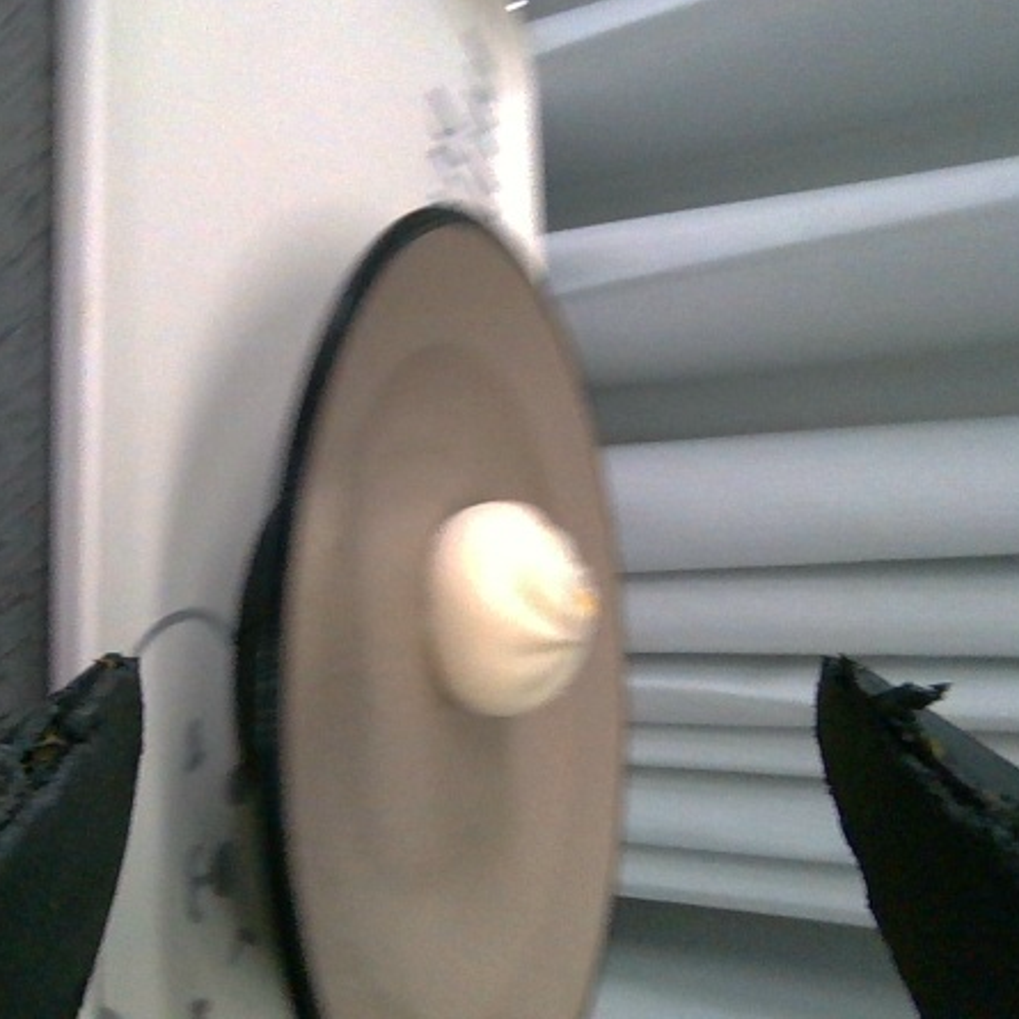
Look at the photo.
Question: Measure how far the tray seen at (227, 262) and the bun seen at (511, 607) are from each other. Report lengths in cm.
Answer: 11.1

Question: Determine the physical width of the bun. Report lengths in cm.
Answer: 4.7

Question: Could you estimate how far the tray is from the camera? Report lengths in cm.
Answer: 22.1

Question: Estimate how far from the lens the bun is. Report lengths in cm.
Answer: 23.4

